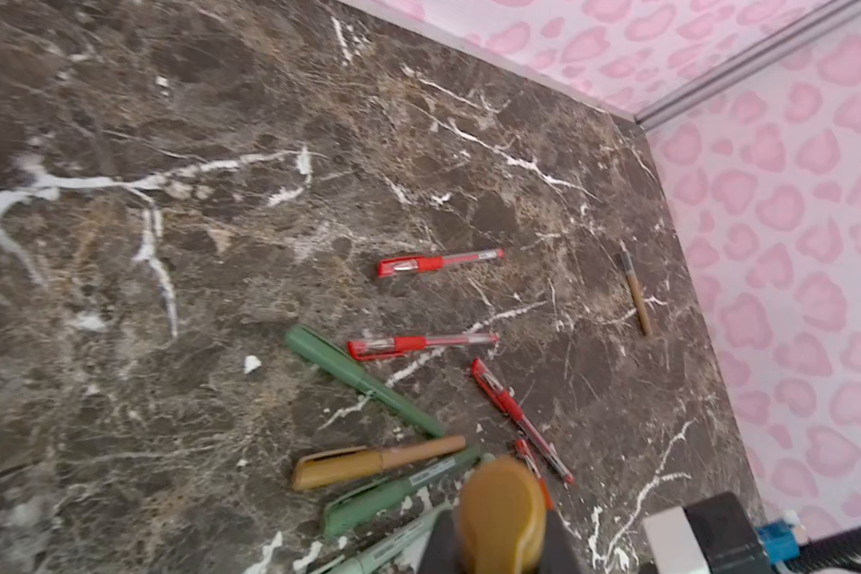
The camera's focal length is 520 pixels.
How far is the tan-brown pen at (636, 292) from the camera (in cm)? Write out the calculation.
Physical size ≈ 12.4 cm
Endpoints: (621, 242), (649, 335)
Size in pixels = √((649 - 621)² + (335 - 242)²) = 97 px
Depth = focal length · physical size / size in pixels = 520 · 12.4 / 97 = 66.5 cm
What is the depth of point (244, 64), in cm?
37.1
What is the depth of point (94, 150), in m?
0.284
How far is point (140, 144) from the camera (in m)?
0.303
